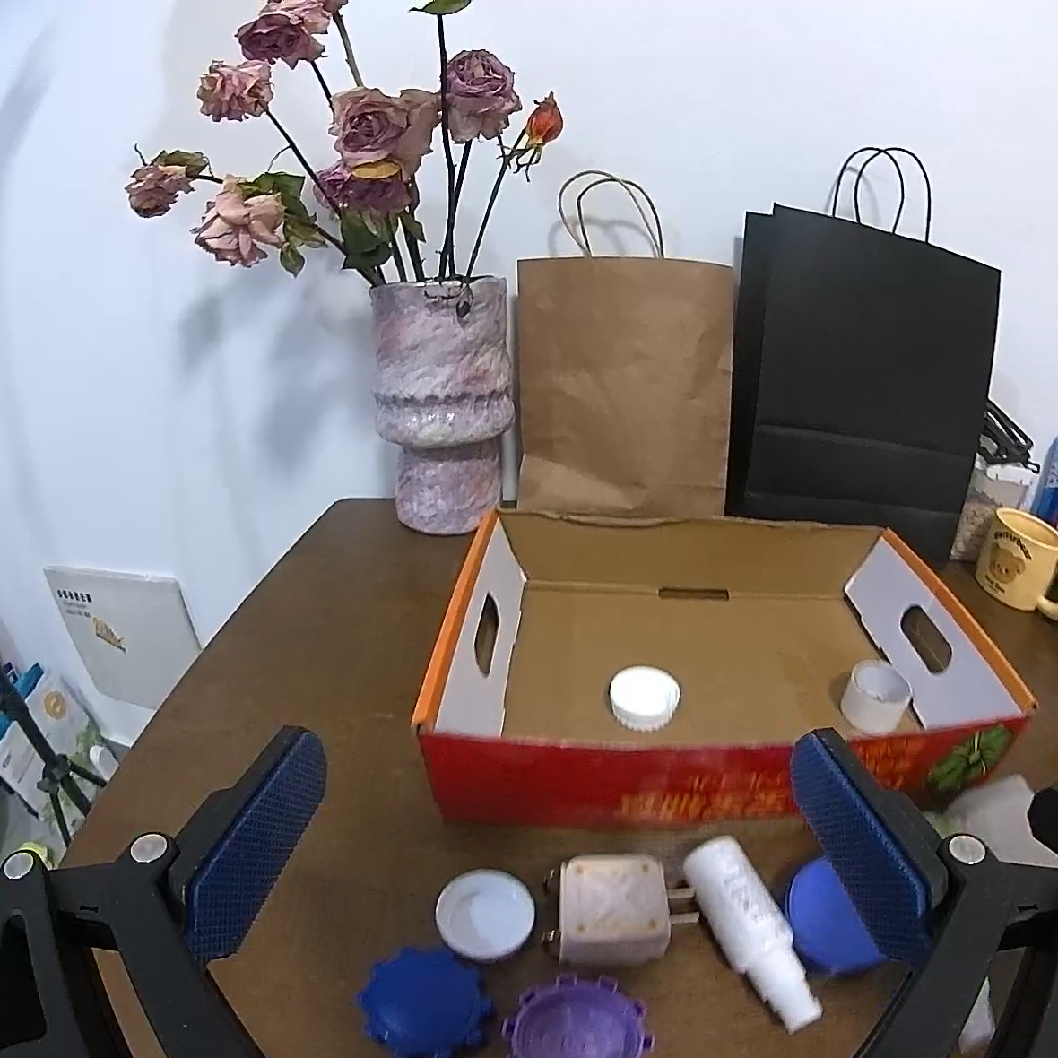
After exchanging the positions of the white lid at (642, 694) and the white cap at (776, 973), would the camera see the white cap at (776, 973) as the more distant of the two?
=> yes
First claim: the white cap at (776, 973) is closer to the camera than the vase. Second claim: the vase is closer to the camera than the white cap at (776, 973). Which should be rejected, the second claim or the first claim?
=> the second claim
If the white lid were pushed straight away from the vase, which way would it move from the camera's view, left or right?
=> right
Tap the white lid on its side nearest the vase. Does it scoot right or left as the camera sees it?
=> right
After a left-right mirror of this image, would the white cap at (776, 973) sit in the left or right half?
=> left
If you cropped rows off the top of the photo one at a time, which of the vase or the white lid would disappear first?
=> the vase
